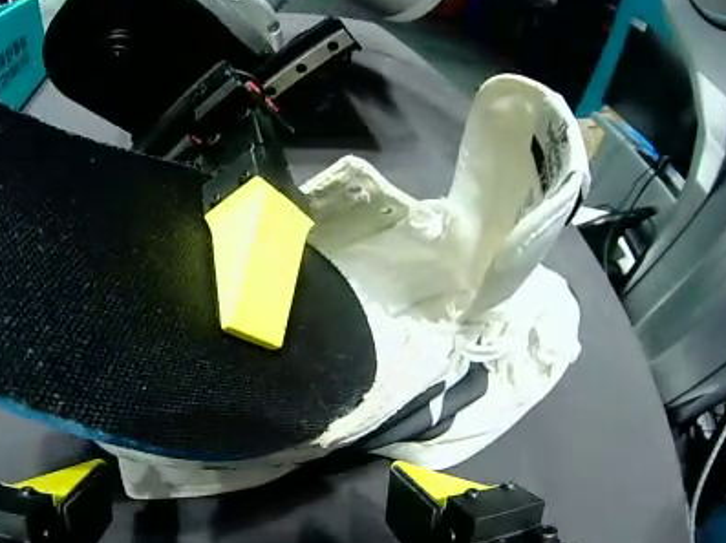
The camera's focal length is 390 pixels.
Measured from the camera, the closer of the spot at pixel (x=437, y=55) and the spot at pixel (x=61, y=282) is the spot at pixel (x=61, y=282).
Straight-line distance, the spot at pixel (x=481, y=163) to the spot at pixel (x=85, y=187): 136 millimeters.
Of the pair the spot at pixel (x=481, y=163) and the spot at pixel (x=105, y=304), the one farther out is the spot at pixel (x=481, y=163).
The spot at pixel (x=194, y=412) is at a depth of 67 millimeters.
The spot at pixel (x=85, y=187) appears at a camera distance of 64 millimeters.
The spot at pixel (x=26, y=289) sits 44 millimeters from the camera.
